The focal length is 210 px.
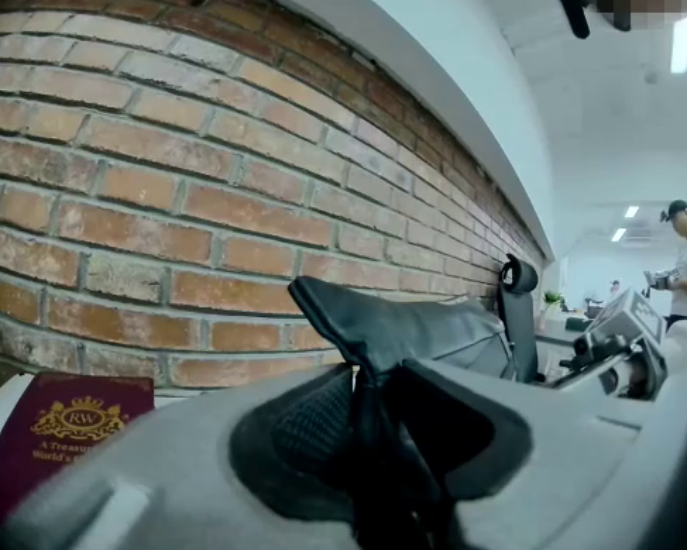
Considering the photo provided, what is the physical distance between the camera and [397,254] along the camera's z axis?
0.458m

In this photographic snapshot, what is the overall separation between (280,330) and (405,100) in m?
0.597

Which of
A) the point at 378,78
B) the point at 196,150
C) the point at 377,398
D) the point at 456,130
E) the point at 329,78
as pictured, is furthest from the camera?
the point at 456,130

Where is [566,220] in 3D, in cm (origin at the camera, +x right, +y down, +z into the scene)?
(268.6, -64.4, 169.9)

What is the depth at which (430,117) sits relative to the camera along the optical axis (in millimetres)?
485

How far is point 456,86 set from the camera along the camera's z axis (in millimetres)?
337

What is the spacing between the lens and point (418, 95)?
413mm

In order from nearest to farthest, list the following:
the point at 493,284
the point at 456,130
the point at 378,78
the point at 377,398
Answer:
the point at 377,398
the point at 378,78
the point at 456,130
the point at 493,284

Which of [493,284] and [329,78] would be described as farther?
[493,284]

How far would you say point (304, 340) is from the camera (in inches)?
14.05

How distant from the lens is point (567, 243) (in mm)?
1707

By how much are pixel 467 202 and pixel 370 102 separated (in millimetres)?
469

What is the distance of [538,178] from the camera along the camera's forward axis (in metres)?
0.845

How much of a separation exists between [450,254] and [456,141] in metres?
0.387

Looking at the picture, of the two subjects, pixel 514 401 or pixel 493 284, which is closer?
pixel 514 401

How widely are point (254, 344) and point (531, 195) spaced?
3.873 ft

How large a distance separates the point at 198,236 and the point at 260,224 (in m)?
0.087

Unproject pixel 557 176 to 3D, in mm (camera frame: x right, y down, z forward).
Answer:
(2513, -1168, 1609)

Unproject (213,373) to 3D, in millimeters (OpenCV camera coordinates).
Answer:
(-192, 143, 283)

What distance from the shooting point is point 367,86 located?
369mm

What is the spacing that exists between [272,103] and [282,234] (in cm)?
21.8

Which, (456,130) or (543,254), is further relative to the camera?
(543,254)

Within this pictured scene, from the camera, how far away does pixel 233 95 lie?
0.825ft
